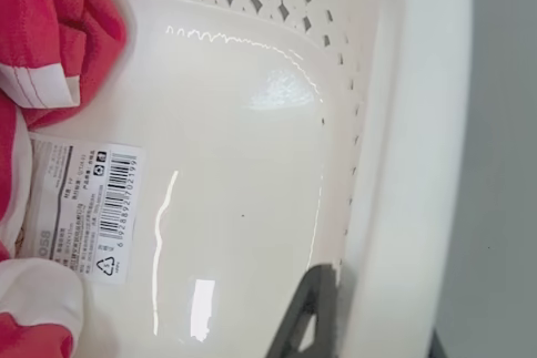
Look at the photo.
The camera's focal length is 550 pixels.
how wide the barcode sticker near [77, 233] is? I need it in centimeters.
4cm

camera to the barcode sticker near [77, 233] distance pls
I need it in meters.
0.21m

